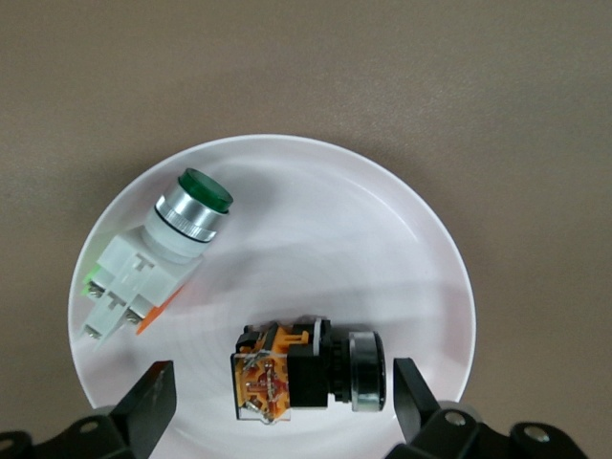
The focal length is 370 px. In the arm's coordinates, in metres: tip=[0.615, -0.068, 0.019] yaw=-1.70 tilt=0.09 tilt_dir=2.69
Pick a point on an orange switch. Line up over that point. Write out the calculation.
Orange switch: pixel (306, 369)
Spot straight below the gripper: (283, 365)
Gap right in the image ≈ 0.010 m
Gap up in the image ≈ 0.000 m
Image right, in the arm's axes = (cos(yaw), sin(yaw)) = (cos(-1.70), sin(-1.70)) = (-0.129, -0.992)
Image up, in the arm's axes = (-sin(yaw), cos(yaw)) = (0.992, -0.129)
Move = gap right * image right + gap up * image up = 0.010 * (-0.129, -0.992) + 0.000 * (0.992, -0.129) = (-0.001, -0.010) m
New position = tip + move = (0.615, -0.068) + (-0.001, -0.010) = (0.614, -0.078) m
Distance to move = sqrt((-0.001)^2 + (-0.010)^2) = 0.010 m
Lined up already (within 0.02 m)? 0.010 < 0.02, so yes
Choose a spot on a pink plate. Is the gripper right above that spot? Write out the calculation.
Pink plate: pixel (402, 240)
Spot straight below the gripper: (283, 365)
Gap right in the image ≈ 0.055 m
Gap up in the image ≈ 0.052 m
Image right, in the arm's axes = (cos(yaw), sin(yaw)) = (cos(-1.70), sin(-1.70)) = (-0.129, -0.992)
Image up, in the arm's axes = (-sin(yaw), cos(yaw)) = (0.992, -0.129)
Move = gap right * image right + gap up * image up = 0.055 * (-0.129, -0.992) + 0.052 * (0.992, -0.129) = (0.044, -0.061) m
New position = tip + move = (0.615, -0.068) + (0.044, -0.061) = (0.659, -0.129) m
Distance to move = sqrt(0.044^2 + (-0.061)^2) = 0.075 m
Lined up (within 0.02 m)? 0.075 >= 0.02, so no
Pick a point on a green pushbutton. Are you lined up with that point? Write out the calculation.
Green pushbutton: pixel (154, 269)
Spot straight below the gripper: (283, 365)
Gap right in the image ≈ -0.048 m
Gap up in the image ≈ 0.049 m
Image right, in the arm's axes = (cos(yaw), sin(yaw)) = (cos(-1.70), sin(-1.70)) = (-0.129, -0.992)
Image up, in the arm's axes = (-sin(yaw), cos(yaw)) = (0.992, -0.129)
Move = gap right * image right + gap up * image up = -0.048 * (-0.129, -0.992) + 0.049 * (0.992, -0.129) = (0.055, 0.041) m
New position = tip + move = (0.615, -0.068) + (0.055, 0.041) = (0.670, -0.027) m
Distance to move = sqrt(0.055^2 + 0.041^2) = 0.069 m
Lined up (within 0.02 m)? 0.069 >= 0.02, so no
